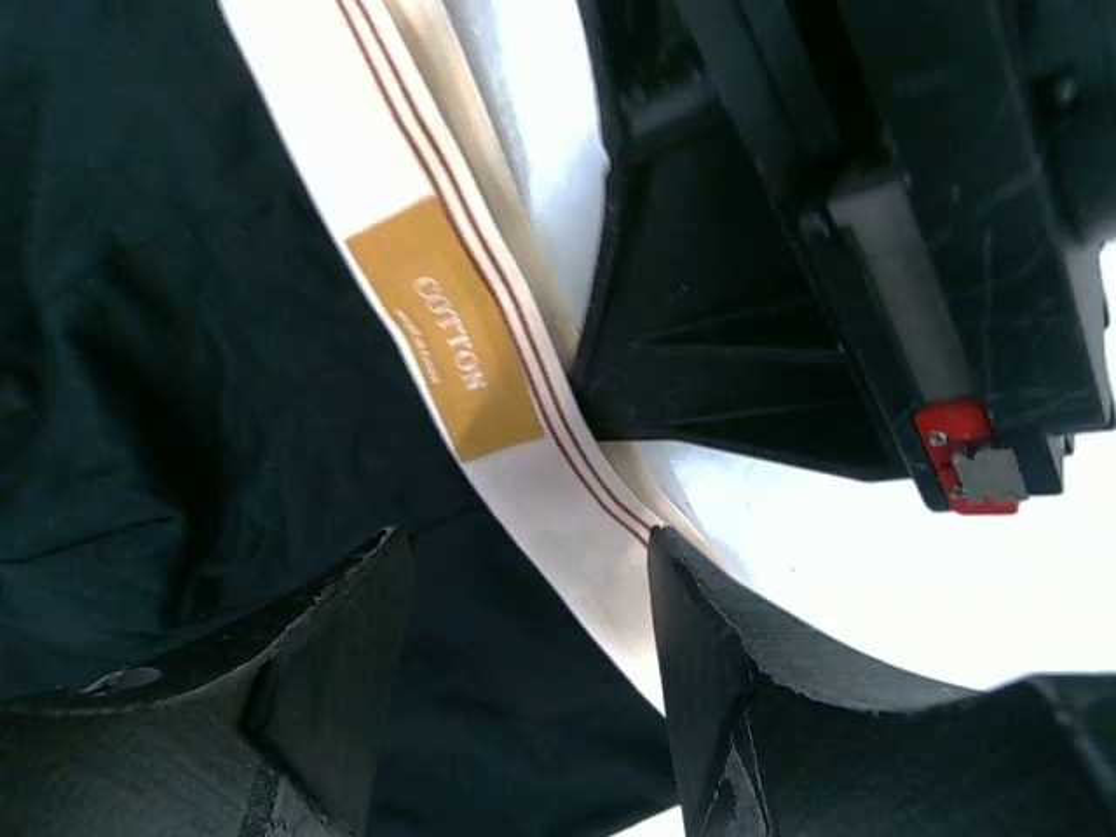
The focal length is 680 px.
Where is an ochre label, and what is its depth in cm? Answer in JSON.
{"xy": [412, 260], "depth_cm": 14.4}
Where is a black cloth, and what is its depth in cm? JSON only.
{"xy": [215, 426], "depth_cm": 16.6}
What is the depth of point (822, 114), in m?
0.065
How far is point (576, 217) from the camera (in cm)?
14.8
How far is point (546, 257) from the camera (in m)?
0.152
